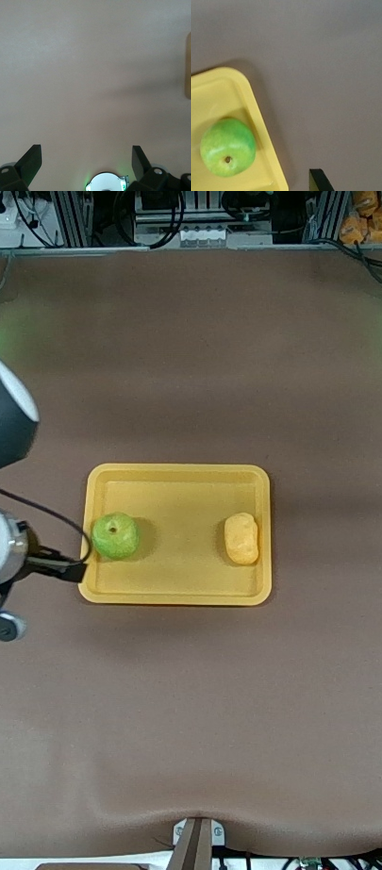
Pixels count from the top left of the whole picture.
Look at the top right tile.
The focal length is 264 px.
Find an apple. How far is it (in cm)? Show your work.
Position in the image: (227, 147)
Edge pixels: (202, 160), (253, 134)
Size in pixels = √((253 - 202)² + (160 - 134)²) = 57 px
True size ≈ 8.1 cm
Depth = focal length × true size / size in pixels = 264 × 8.1 / 57 = 37.5 cm
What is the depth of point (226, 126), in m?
0.37
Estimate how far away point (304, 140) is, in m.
0.43
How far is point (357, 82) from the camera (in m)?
0.40
